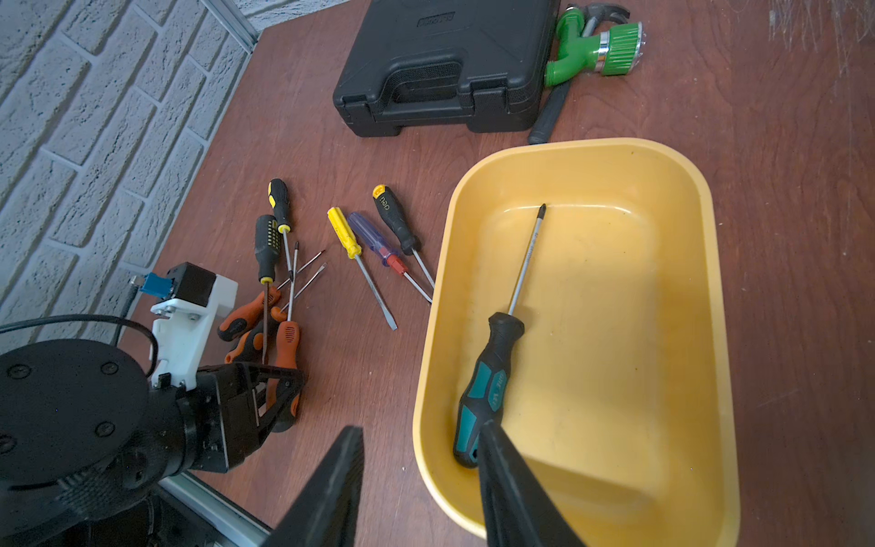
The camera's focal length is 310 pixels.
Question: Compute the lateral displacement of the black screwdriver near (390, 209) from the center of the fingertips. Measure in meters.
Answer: Best guess: 0.04 meters to the left.

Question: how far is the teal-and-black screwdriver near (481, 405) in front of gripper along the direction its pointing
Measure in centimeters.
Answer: 10 centimeters or so.

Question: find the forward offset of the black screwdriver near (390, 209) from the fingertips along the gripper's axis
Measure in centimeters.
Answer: The black screwdriver near (390, 209): 26 centimeters.

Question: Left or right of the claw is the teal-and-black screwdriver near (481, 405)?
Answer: That's right.

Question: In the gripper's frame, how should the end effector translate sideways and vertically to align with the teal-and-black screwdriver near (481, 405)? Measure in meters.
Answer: Move 0.04 meters to the right and 0.09 meters down.

